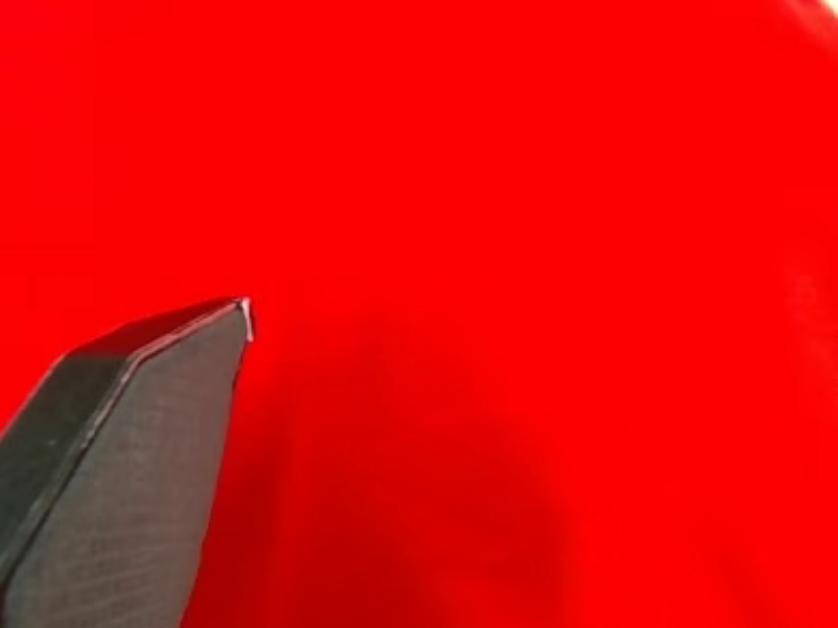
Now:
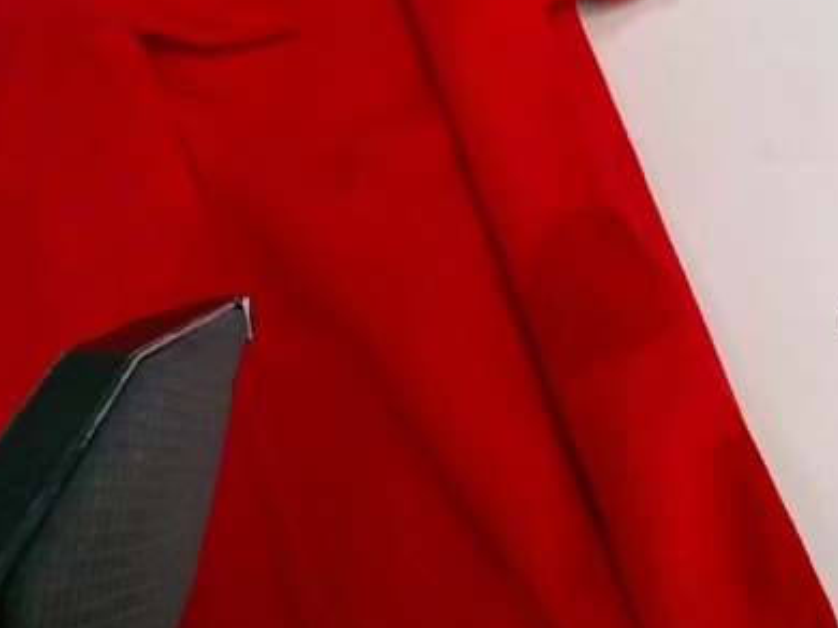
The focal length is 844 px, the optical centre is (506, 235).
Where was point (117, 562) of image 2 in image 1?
on the gripper
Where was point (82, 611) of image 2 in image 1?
on the gripper
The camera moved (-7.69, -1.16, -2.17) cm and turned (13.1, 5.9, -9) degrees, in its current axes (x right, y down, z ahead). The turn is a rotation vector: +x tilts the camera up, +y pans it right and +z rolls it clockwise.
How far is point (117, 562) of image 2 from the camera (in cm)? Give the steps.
Same point in image 1: it moves with the camera, so can't triangulate
Estimated depth ≈ 6.7 cm
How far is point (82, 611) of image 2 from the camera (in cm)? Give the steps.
Same point in image 1: it moves with the camera, so can't triangulate
Estimated depth ≈ 6.2 cm
